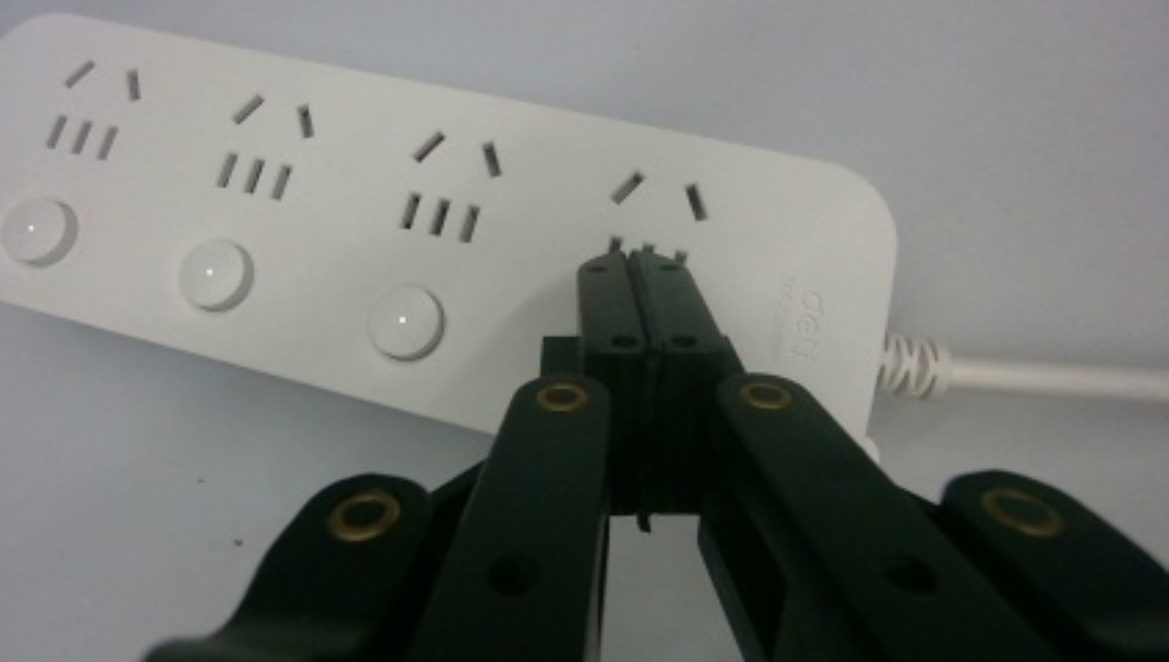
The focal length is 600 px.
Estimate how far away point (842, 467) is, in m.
0.062
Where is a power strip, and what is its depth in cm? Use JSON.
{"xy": [323, 224], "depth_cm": 12.7}
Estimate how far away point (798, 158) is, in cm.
12.1
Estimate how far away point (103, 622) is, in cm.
14.2
